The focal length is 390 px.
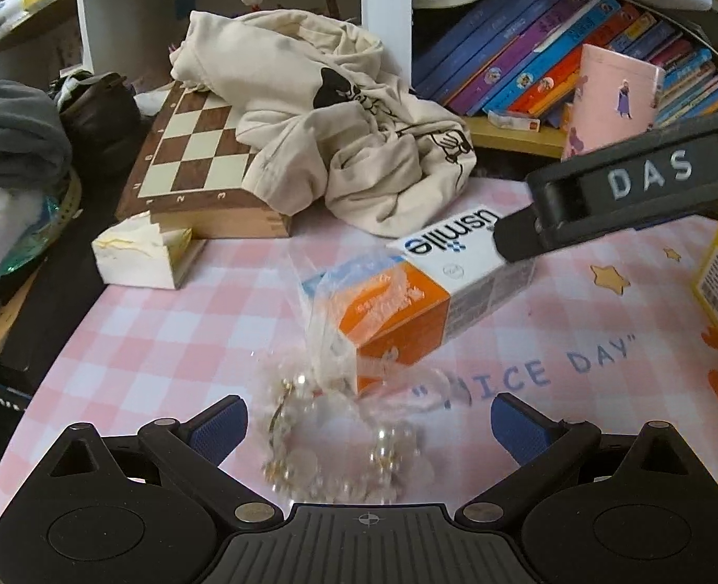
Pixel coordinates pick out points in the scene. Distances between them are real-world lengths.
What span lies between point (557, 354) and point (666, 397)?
7.9 centimetres

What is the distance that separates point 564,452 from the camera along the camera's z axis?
0.075 meters

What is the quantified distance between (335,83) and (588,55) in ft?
0.732

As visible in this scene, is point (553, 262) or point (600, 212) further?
point (553, 262)

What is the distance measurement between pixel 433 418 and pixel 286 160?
177 millimetres

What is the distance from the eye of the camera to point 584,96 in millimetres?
274

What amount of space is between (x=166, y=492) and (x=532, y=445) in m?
0.096

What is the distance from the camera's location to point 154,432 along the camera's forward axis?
3.32 inches

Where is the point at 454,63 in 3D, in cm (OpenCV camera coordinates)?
(10.9, -26.8, 39.1)

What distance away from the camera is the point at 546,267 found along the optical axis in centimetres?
27.1

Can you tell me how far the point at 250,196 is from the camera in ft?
0.876

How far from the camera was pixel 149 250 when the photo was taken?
0.248 m

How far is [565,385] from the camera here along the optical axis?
0.191 metres

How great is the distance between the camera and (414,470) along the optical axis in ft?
0.531

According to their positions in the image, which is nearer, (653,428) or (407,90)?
(653,428)

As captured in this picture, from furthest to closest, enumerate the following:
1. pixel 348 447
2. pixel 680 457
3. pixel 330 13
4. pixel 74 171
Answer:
pixel 330 13 > pixel 74 171 > pixel 348 447 > pixel 680 457

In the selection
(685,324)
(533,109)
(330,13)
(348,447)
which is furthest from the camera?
(330,13)

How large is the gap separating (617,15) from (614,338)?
40.4cm

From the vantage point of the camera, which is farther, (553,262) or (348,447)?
(553,262)

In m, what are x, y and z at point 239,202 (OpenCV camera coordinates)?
(-0.087, -0.065, 0.268)

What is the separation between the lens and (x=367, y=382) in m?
0.186

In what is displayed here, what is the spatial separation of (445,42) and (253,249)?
0.324 metres

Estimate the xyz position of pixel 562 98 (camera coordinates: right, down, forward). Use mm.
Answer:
(245, -239, 389)
